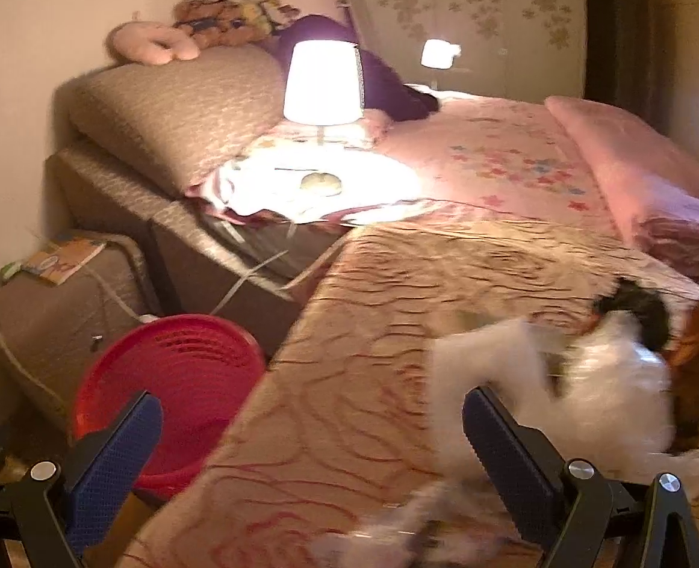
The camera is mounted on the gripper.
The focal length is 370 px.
<question>Range to the spot at pixel (605, 445)? I need it in mm. Reply in plain English.</question>
<answer>It's 129 mm away.</answer>
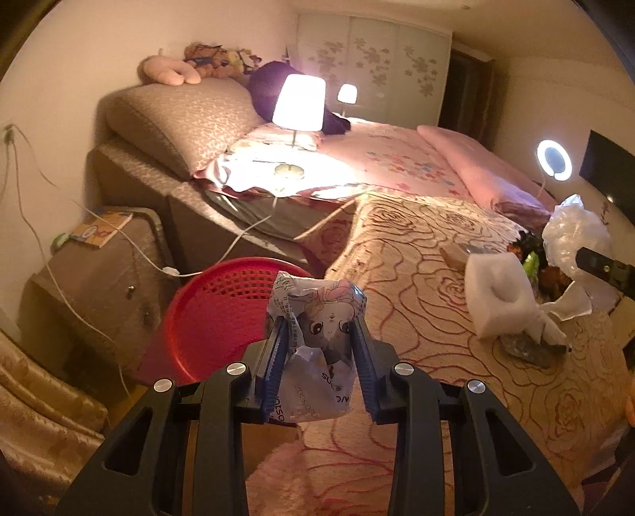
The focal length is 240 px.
<question>Range to the spot at pixel (311, 206)? I need it in mm. Reply in plain English.</question>
<answer>It's 746 mm away.</answer>
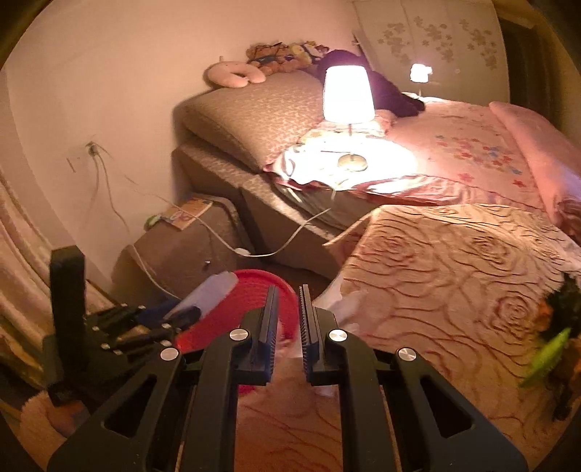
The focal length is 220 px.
<question>Range to the spot at pixel (374, 332)? I need it in mm. Reply in plain English.</question>
<answer>It's 184 mm away.</answer>
